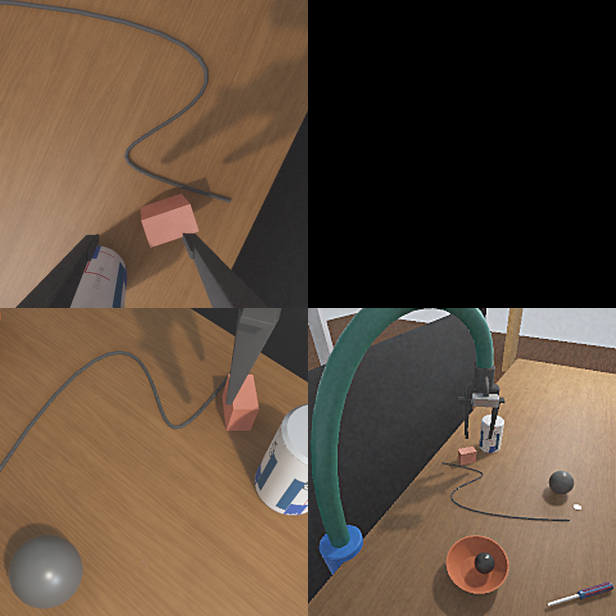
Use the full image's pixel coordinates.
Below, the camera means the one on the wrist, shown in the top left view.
**How far away from the viewer does the block at x=167, y=220 sit (cm)?**
approximately 20.1 cm

**How far away from the viewer does point x=221, y=32 sit (cm)?**
approximately 24.0 cm

**How far away from the viewer does point x=21, y=183 sit (cm)?**
approximately 23.0 cm

**How far away from the viewer does point x=118, y=10 sit (cm)?**
approximately 23.0 cm

**How far away from the viewer does point x=131, y=214 sit (cm)?**
approximately 24.1 cm

**How far away from the viewer does point x=164, y=247 sit (cm)?**
approximately 24.6 cm

